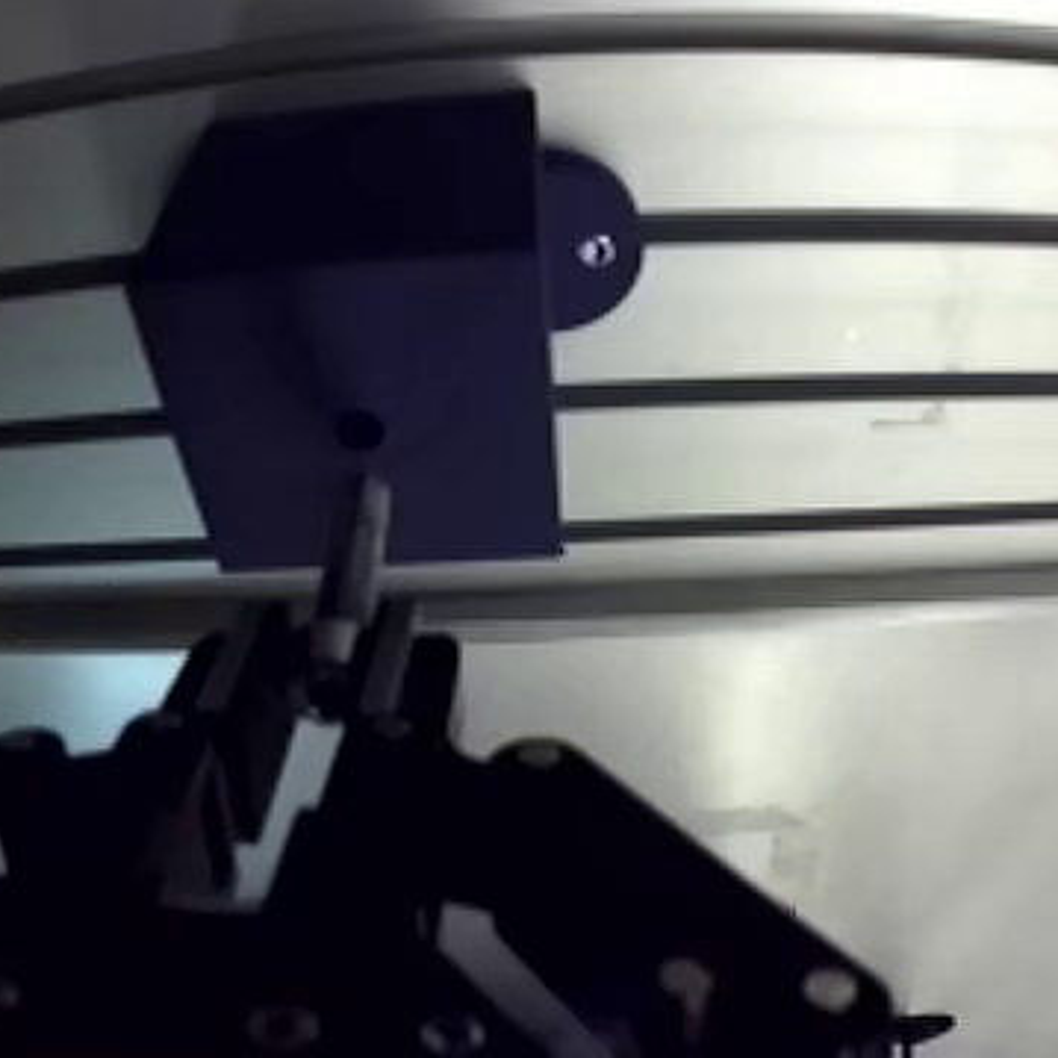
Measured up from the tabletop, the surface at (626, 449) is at 0.0 centimetres.
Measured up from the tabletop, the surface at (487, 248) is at 6.9 centimetres.
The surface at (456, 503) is 7.0 centimetres above the tabletop.
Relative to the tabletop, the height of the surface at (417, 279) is 7.1 centimetres.
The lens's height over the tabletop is 23.9 centimetres.
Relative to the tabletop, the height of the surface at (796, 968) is 19.7 centimetres.
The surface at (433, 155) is 3.2 centimetres above the tabletop.
